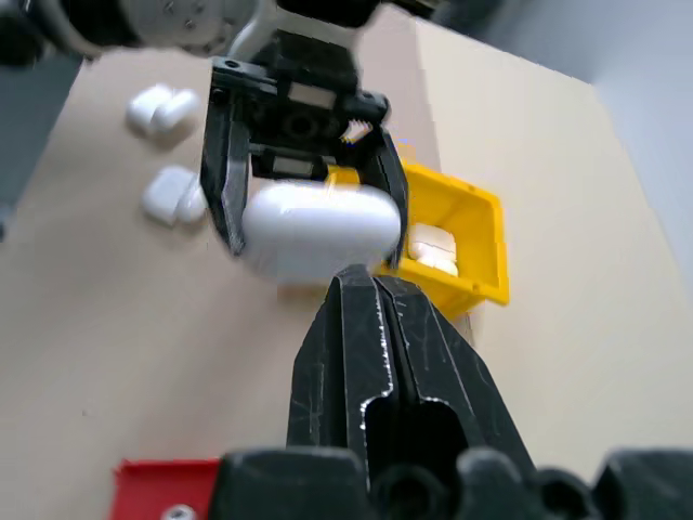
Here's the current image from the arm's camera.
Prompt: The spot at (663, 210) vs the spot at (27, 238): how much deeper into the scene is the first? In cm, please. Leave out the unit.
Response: 32

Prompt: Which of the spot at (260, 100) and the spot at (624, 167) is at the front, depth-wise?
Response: spot at (260, 100)

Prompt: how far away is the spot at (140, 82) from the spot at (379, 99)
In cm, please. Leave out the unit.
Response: 33

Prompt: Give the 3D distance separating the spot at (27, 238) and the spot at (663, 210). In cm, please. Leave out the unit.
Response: 77

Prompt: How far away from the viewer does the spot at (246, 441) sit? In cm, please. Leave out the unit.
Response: 29

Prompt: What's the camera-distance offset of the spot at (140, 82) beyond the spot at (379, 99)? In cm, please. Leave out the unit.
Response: 23

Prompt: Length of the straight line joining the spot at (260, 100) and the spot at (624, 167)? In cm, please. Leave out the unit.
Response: 75

